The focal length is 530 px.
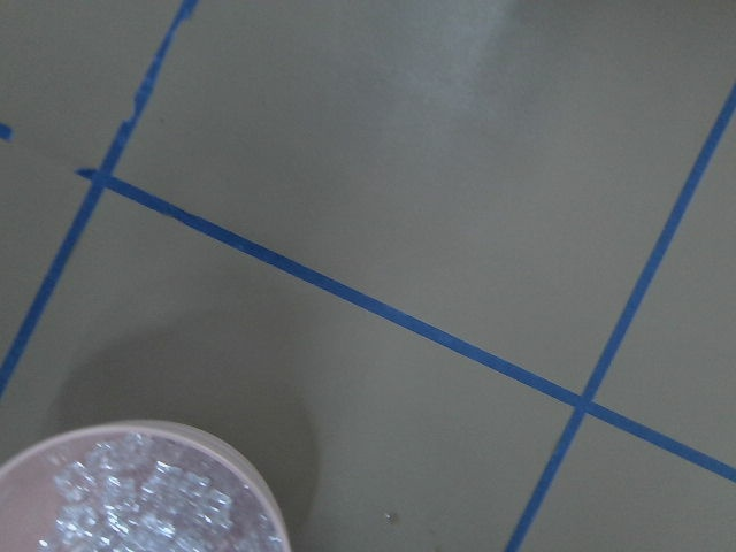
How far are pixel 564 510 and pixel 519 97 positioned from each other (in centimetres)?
32.1

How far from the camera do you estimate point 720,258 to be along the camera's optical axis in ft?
1.366

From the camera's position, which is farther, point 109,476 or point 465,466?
point 465,466

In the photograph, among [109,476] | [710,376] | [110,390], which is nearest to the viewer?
[109,476]

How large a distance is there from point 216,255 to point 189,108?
0.110 m

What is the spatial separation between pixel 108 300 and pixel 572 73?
0.388 m

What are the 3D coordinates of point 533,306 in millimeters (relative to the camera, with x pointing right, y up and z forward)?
(126, -25, 408)

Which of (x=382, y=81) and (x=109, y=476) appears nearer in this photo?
(x=109, y=476)

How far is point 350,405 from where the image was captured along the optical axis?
403mm

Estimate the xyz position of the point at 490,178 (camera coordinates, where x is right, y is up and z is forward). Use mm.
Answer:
(92, 72, 404)

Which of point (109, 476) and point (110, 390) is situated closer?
point (109, 476)

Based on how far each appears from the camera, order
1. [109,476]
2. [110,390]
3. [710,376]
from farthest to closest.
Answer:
[710,376] > [110,390] > [109,476]

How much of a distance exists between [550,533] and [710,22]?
1.371ft

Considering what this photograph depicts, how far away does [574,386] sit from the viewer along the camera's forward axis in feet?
1.352

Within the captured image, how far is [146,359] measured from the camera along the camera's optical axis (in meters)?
0.393

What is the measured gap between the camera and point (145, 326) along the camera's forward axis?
1.288 ft

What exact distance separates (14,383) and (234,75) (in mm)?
277

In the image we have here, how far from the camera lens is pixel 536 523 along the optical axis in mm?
414

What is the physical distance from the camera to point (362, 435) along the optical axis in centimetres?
40.4

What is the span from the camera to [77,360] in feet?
1.280

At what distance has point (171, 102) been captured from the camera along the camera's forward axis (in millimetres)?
389

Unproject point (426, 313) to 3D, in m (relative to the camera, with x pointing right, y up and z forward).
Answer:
(0.043, -0.030, 0.404)

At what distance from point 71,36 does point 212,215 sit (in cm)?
16.4
